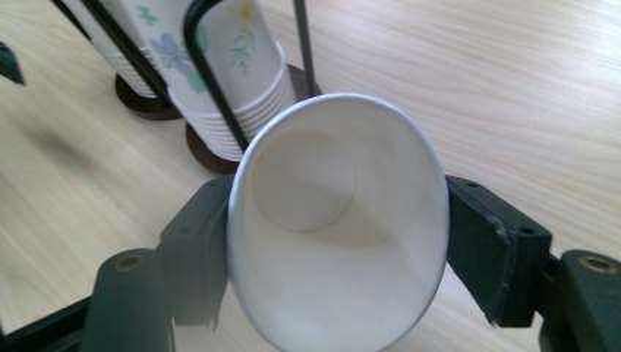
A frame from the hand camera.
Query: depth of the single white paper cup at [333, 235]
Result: approximately 5.8 in
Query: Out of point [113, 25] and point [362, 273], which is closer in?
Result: point [362, 273]
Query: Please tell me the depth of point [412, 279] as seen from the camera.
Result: approximately 3.7 in
